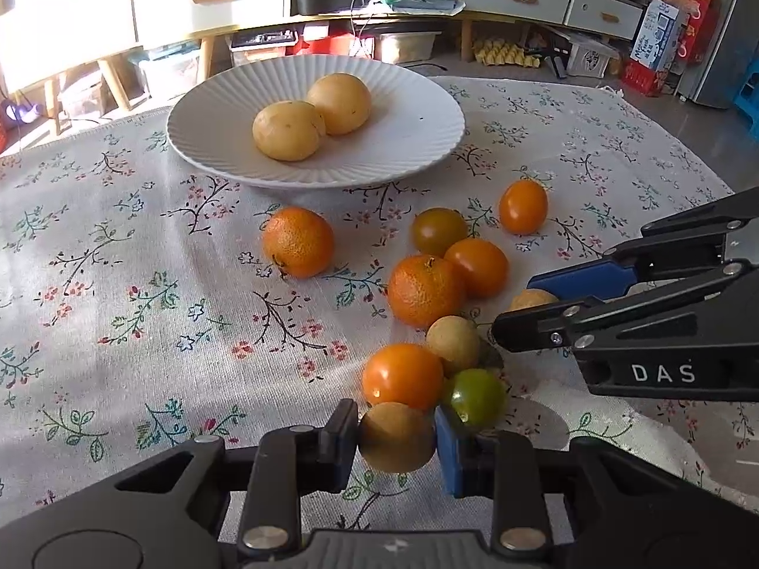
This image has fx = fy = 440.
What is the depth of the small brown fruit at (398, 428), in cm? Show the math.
Real span ~ 2.4 cm
Edges: (396, 473), (400, 403)
Apparent span = sqrt((400 - 396)**2 + (473 - 403)**2) = 70 px
Distance from the camera = focal length * real span / apparent span = 440 * 2.4 / 70 = 15.1 cm
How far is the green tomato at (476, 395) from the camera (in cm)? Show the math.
Real span ~ 2.7 cm
Edges: (456, 373), (499, 420)
Apparent span = sqrt((499 - 456)**2 + (420 - 373)**2) = 64 px
Distance from the camera = focal length * real span / apparent span = 440 * 2.7 / 64 = 18.6 cm
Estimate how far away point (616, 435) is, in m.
0.188
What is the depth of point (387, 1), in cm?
98.9
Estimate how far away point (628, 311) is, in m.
0.124
